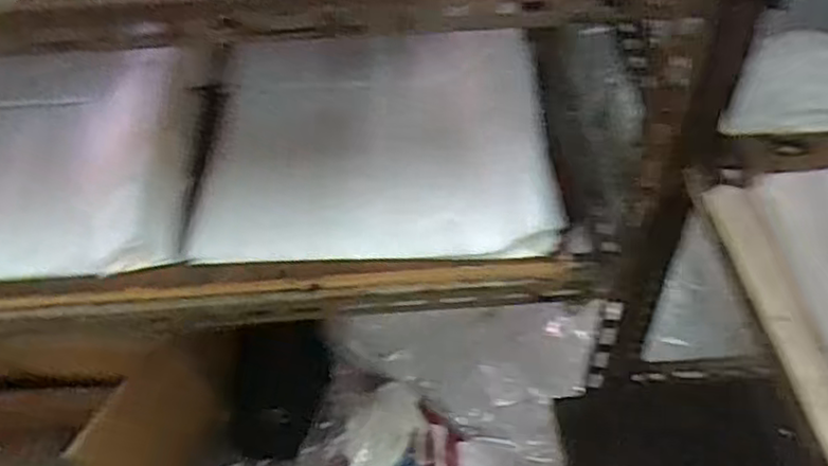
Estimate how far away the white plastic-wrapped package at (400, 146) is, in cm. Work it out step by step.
Edge pixels: (189, 225), (565, 215)
Real size ≈ 41.4 cm
Size in the image = √((565 - 189)² + (225 - 215)²) = 376 px
Focal length ≈ 740 px
Distance = focal length × real size / size in the image = 740 × 41.4 / 376 = 81.5 cm
